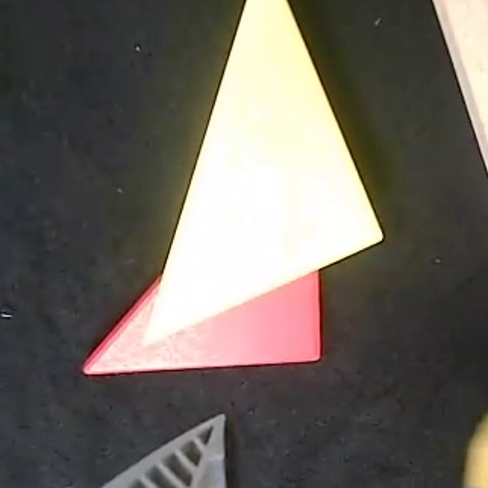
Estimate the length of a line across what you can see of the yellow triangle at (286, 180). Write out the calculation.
Real size ~ 4.3 cm
Edges: (200, 155), (370, 206)
Size in the image = sqrt((370 - 200)**2 + (206 - 155)**2) = 177 px
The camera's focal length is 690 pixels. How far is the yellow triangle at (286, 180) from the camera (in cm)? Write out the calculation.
Depth = focal length * real size / size in the image = 690 * 4.3 / 177 = 16.8 cm
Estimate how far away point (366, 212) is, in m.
0.168
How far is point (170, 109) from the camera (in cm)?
16.6
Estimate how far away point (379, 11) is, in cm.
15.7
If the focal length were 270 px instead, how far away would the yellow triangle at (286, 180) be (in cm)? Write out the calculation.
Depth = focal length * real size / size in the image = 270 * 4.3 / 177 = 6.6 cm
